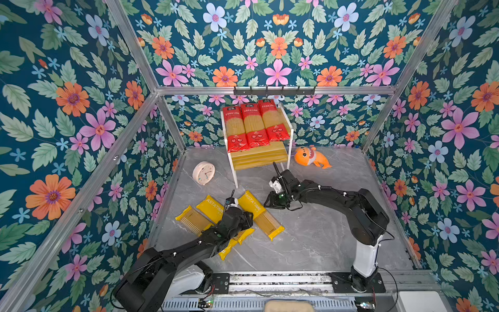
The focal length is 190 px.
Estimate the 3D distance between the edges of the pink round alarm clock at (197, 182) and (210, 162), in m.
0.127
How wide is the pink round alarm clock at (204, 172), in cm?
13.8
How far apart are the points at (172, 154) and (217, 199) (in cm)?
44.4
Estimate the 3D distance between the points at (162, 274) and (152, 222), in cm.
64.4
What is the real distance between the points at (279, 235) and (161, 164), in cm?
74.0
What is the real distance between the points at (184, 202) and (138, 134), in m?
0.396
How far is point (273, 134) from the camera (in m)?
0.788
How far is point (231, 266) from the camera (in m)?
0.803
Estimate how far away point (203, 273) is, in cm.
64.0
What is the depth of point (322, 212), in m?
0.959
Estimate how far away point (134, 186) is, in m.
0.839
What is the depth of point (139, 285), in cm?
42.9
